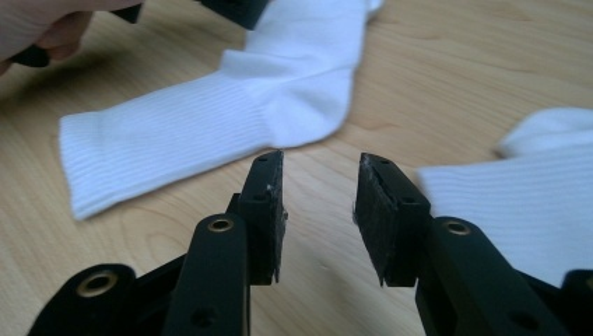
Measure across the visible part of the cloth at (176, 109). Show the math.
Physical size ≈ 19.0 cm
Opposite edges: (60, 149), (362, 48)
Size in pixels = √((362 − 60)² + (149 − 48)²) = 318 px
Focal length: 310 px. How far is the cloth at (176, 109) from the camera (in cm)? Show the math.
Distance = focal length × physical size / size in pixels = 310 × 19.0 / 318 = 18.5 cm
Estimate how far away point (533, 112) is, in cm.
17.6
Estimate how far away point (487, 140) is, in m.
0.166
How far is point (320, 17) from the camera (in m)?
0.220
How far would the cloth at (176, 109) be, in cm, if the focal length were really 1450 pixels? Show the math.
Distance = focal length × physical size / size in pixels = 1450 × 19.0 / 318 = 86.6 cm
